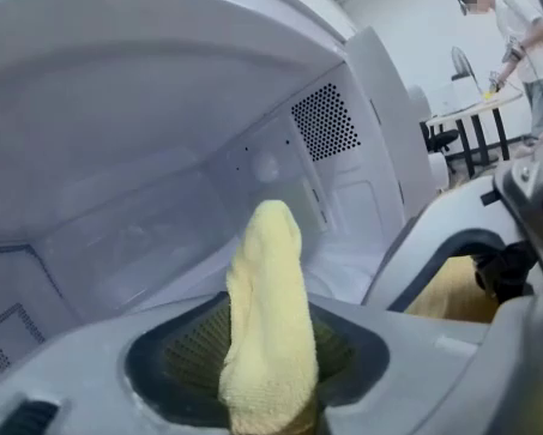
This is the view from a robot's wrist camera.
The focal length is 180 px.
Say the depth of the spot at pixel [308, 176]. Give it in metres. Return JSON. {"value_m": 0.179}
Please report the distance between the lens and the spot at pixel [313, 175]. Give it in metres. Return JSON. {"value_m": 0.175}
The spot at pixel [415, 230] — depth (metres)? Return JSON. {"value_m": 0.078}
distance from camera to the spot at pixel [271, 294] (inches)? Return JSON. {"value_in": 3.0}
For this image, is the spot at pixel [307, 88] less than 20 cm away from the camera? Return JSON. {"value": true}
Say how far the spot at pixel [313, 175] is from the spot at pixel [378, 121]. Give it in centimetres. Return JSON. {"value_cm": 8.0}
